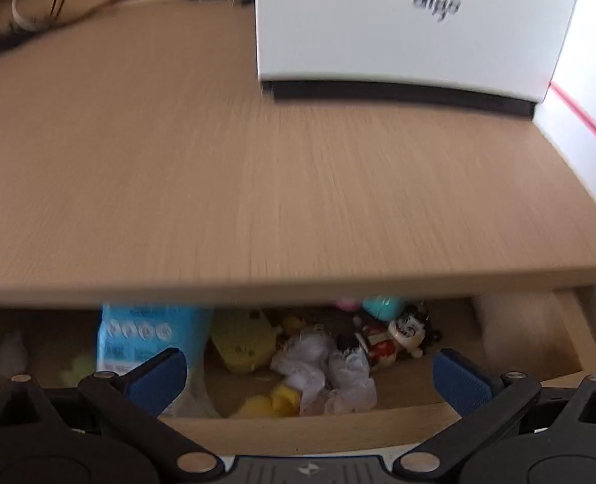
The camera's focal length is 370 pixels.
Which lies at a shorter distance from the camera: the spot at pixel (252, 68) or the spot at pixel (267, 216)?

spot at pixel (267, 216)

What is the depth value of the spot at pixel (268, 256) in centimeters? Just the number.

15.8

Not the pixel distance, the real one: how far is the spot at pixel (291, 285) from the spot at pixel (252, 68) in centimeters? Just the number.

20.9

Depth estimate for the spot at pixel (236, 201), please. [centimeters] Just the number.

17.9

